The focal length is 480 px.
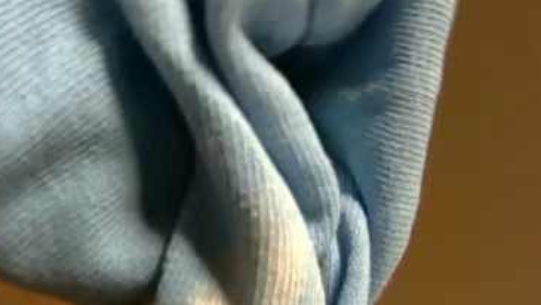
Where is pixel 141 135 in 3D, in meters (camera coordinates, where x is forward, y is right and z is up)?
(0.078, -0.021, 0.003)

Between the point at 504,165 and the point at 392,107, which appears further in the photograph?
the point at 504,165

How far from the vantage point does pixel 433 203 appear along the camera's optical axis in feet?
1.335

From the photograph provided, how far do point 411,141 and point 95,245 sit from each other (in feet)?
0.179

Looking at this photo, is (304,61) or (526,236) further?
(526,236)

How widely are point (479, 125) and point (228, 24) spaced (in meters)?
0.334

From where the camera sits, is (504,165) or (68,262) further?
(504,165)

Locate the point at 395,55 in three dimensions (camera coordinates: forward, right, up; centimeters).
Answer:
(8.1, 2.1, 1.7)

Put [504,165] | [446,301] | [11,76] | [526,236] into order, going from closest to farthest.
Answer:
[11,76] → [504,165] → [526,236] → [446,301]

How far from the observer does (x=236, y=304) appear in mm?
70

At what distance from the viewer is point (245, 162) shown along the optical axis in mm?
71

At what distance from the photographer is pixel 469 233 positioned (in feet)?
1.360

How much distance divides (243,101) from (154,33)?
1.6 cm

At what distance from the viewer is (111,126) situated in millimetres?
76

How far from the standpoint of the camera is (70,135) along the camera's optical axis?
73 millimetres

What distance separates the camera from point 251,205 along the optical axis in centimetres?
7.1

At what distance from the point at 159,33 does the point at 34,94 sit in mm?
20

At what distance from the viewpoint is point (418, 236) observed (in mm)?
427

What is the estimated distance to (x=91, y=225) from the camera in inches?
3.05

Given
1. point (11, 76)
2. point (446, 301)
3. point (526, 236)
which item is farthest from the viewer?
point (446, 301)

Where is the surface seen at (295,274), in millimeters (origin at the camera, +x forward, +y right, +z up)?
(69, 4, -17)
